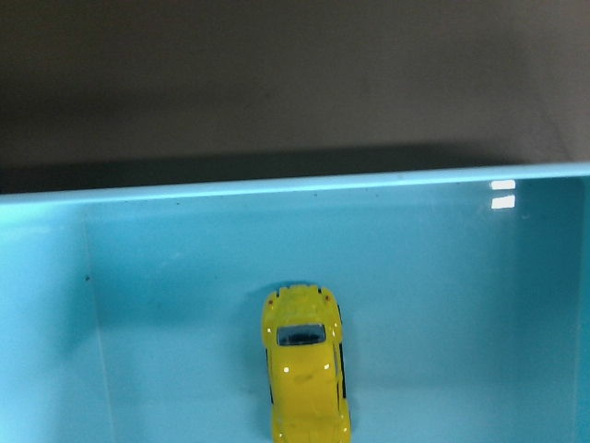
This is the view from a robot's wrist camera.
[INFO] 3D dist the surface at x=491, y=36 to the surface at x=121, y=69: 21.2cm
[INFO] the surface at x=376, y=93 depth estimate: 24.5cm
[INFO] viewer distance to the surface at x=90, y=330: 26.3cm
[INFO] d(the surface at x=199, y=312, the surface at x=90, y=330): 6.8cm
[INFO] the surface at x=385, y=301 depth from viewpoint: 26.2cm
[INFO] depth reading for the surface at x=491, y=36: 24.0cm
